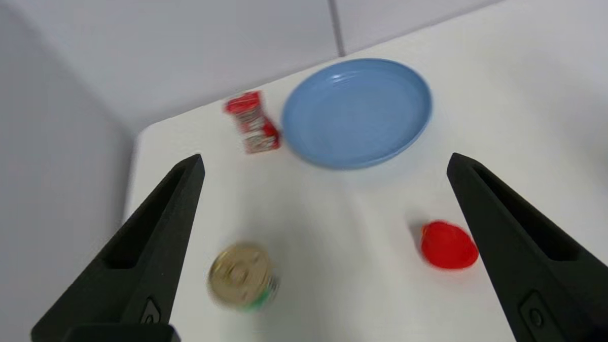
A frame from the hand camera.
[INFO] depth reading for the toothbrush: Not in view.
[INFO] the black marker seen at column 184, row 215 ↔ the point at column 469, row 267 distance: Black marker not found.
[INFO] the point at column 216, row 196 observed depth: 43.9 centimeters.
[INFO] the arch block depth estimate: Not in this picture.
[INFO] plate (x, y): column 356, row 113
